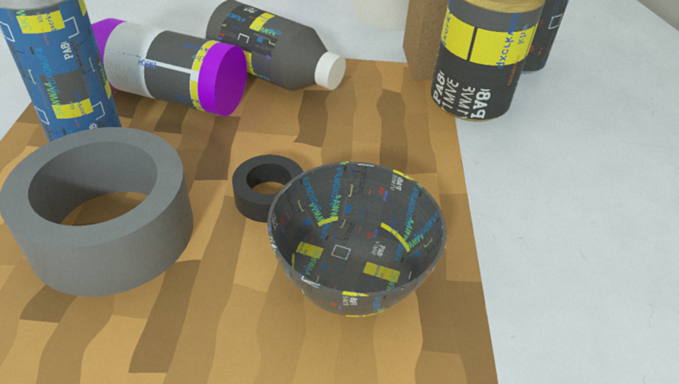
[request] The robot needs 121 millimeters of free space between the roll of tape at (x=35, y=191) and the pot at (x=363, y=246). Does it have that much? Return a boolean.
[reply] False
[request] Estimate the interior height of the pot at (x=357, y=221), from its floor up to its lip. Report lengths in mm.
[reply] 42 millimeters.
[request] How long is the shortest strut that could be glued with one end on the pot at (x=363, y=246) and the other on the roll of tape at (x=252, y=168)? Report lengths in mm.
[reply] 11 millimeters.
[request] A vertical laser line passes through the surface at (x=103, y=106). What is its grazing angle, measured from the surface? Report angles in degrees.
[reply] 0 deg.
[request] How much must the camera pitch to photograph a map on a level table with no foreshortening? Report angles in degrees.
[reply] 45 deg.
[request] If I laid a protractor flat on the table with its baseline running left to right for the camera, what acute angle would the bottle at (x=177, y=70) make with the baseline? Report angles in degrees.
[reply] 19 deg.
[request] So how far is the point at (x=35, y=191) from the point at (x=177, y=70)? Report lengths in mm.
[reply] 147 millimeters.
